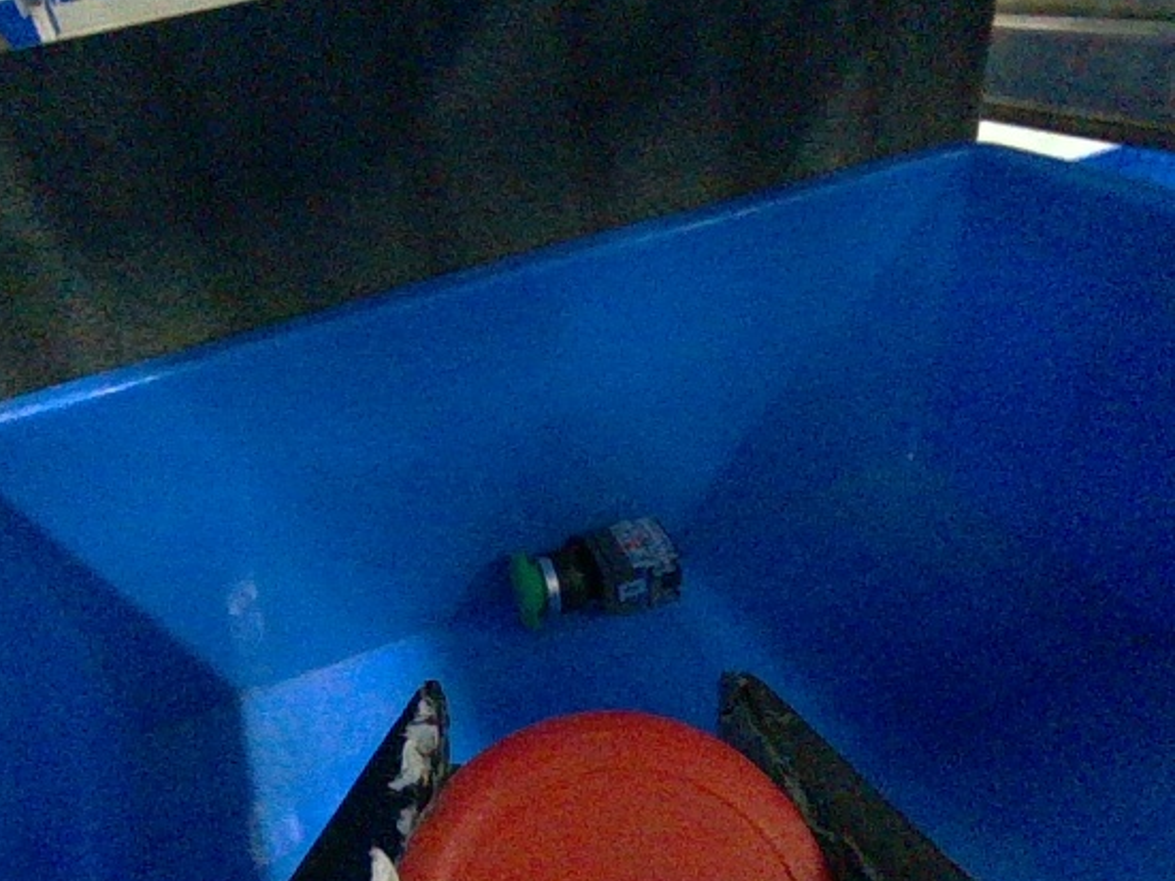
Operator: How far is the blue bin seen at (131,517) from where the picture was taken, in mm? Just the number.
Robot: 323
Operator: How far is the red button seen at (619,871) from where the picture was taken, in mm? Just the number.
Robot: 69
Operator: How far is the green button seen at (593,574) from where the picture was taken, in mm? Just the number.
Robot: 388
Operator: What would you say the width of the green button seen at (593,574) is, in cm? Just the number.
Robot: 3.7
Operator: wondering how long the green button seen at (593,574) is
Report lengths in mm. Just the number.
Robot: 74
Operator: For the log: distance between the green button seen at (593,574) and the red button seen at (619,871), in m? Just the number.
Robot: 0.321
